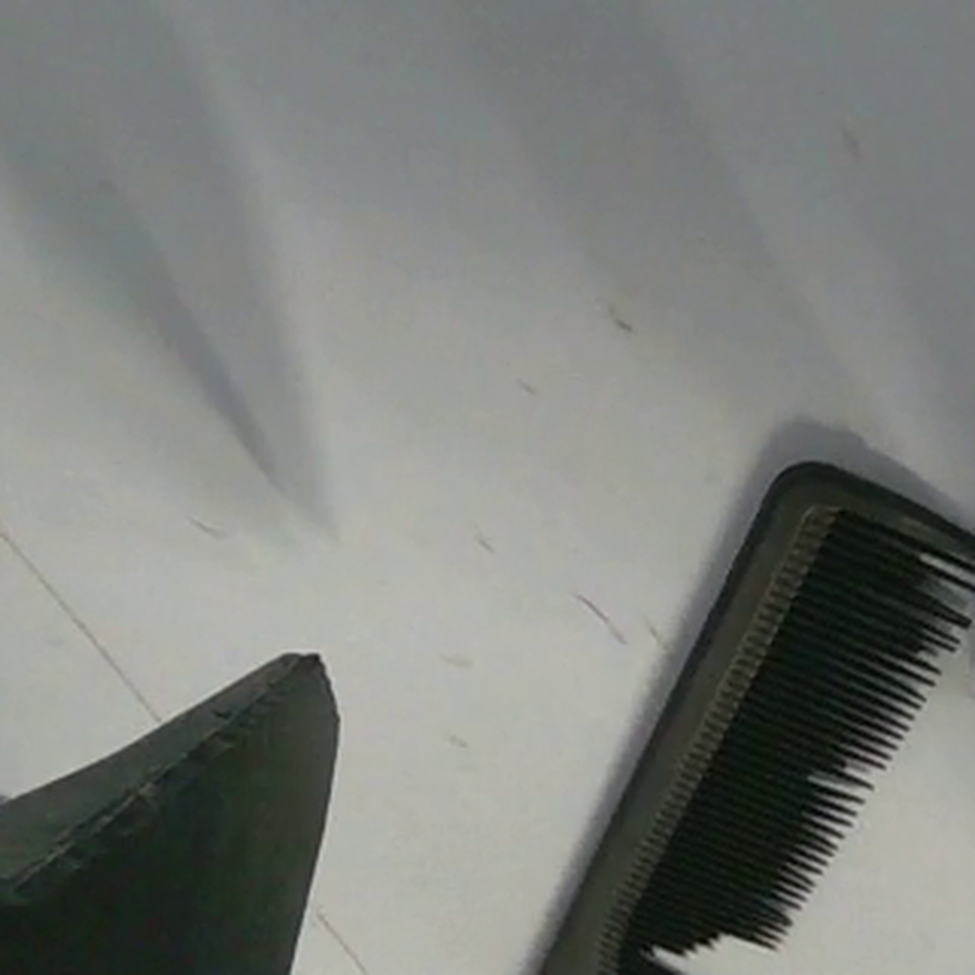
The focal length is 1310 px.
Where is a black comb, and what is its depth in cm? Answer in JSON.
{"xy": [858, 575], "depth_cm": 14.8}
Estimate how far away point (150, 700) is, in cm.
17.9
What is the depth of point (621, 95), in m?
0.131
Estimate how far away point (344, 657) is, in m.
0.169
